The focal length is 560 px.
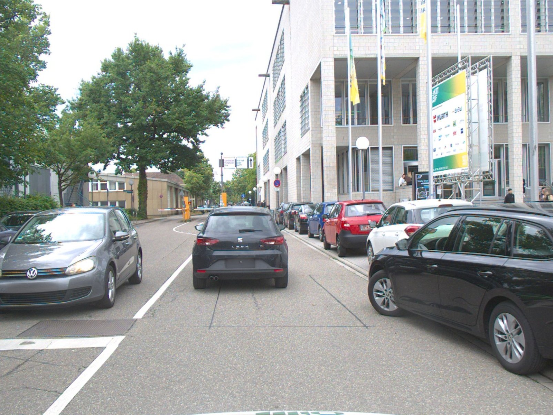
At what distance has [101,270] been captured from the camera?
310 inches

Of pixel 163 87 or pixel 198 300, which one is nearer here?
pixel 198 300

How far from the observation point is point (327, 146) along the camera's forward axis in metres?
31.3

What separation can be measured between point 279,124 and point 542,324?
56.9 metres

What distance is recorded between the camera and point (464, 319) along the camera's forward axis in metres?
6.02

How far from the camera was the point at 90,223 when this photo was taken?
10.6 m

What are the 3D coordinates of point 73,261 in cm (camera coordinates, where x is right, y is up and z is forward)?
(-274, -70, 752)

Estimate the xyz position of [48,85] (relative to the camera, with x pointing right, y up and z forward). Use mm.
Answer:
(-12446, 6333, 30325)

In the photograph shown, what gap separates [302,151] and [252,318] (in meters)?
34.6

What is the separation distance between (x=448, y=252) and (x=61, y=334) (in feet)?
14.9

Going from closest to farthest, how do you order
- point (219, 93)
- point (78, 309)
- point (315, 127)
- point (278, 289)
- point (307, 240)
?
point (78, 309) → point (278, 289) → point (307, 240) → point (315, 127) → point (219, 93)

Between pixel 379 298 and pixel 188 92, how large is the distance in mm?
49806

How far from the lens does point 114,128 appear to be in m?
55.0

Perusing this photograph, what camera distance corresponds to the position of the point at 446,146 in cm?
1895

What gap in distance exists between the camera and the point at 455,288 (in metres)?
6.10

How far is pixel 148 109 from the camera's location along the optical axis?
5340cm

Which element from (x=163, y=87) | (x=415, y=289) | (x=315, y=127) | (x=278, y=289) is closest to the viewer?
(x=415, y=289)

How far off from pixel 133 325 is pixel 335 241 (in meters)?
10.1

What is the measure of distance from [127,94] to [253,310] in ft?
178

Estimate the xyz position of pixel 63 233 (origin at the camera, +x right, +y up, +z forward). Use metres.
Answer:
(-3.76, -0.44, 9.79)

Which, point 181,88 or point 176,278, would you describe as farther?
point 181,88

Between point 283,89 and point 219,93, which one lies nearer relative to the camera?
point 283,89

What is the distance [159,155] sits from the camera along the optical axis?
55.5 m
